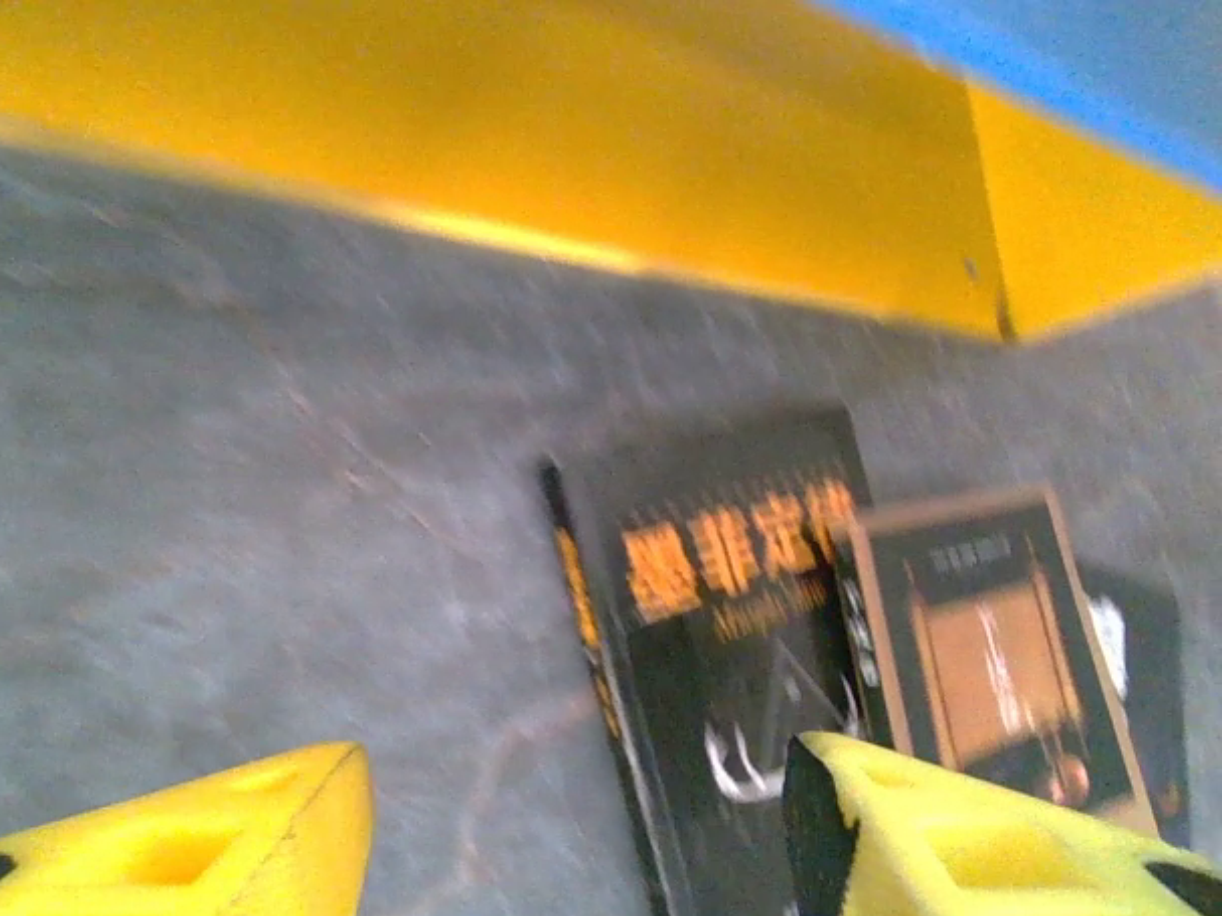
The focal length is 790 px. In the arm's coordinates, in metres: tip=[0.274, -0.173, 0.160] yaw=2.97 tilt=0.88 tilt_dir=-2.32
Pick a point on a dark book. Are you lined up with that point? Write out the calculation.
Dark book: at (691, 534)
Spot straight below the gripper: (288, 728)
Error right in the image ≈ 0.130 m
Error up in the image ≈ 0.062 m
Image right, in the arm's axes = (cos(yaw), sin(yaw)) = (cos(2.97), sin(2.97)) = (-0.985, 0.171)
Image up, in the arm's axes = (-sin(yaw), cos(yaw)) = (-0.171, -0.985)
Move = error right × image right + error up × image up = 0.130 × (-0.985, 0.171) + 0.062 × (-0.171, -0.985) = (-0.139, -0.039) m
Target = tip + move = (0.274, -0.173) + (-0.139, -0.039) = (0.135, -0.212) m
Distance to move = √((-0.139)² + (-0.039)²) = 0.144 m
Lined up (within 0.02 m)? 0.144 ≥ 0.02, so no
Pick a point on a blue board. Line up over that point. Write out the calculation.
Blue board: at (1126, 69)
Spot straight below the gripper: (288, 728)
Error right in the image ≈ 0.187 m
Error up in the image ≈ 0.182 m
Image right, in the arm's axes = (cos(yaw), sin(yaw)) = (cos(2.97), sin(2.97)) = (-0.985, 0.171)
Image up, in the arm's axes = (-sin(yaw), cos(yaw)) = (-0.171, -0.985)
Move = error right × image right + error up × image up = 0.187 × (-0.985, 0.171) + 0.182 × (-0.171, -0.985) = (-0.215, -0.147) m
Target = tip + move = (0.274, -0.173) + (-0.215, -0.147) = (0.059, -0.320) m
Distance to move = √((-0.215)² + (-0.147)²) = 0.260 m
Lined up before moving (within 0.02 m)? 0.260 ≥ 0.02, so no
